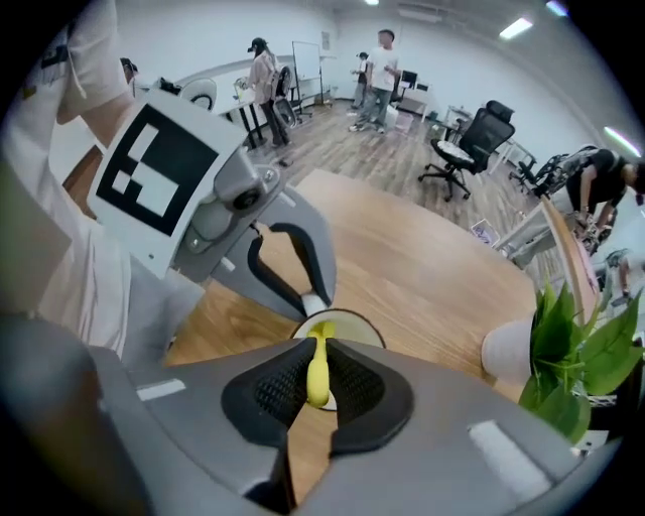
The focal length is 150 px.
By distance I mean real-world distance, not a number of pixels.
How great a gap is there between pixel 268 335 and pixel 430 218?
1.218 feet

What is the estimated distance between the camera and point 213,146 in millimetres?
58

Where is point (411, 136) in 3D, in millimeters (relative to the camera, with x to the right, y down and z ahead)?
(1820, -2529, 2262)

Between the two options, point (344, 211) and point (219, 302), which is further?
point (344, 211)

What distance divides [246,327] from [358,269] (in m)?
0.190

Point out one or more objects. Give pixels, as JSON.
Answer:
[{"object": "yellow brush handle", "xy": [316, 368]}]

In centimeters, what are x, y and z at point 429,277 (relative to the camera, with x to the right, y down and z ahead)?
(17.9, 2.4, 21.9)

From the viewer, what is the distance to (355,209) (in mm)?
293

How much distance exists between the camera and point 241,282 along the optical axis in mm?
116

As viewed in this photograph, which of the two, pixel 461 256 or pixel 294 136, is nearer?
pixel 461 256

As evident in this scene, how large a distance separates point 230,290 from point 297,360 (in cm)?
20.3

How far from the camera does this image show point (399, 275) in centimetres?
22.5

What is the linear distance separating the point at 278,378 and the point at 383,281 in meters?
0.201

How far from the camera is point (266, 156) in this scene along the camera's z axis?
205.3 centimetres

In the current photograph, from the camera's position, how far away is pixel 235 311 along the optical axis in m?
0.215

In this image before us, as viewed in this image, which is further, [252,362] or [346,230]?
[346,230]

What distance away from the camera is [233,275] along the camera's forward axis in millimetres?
112

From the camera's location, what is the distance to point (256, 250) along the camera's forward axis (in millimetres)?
118
